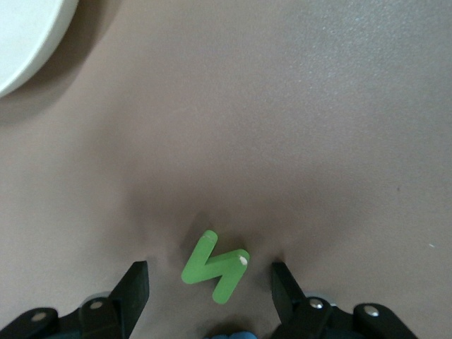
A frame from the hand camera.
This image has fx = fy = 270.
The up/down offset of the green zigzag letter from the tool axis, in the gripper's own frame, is 10 mm up.
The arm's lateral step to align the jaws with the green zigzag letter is 3 mm right.
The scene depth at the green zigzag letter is 147 mm.
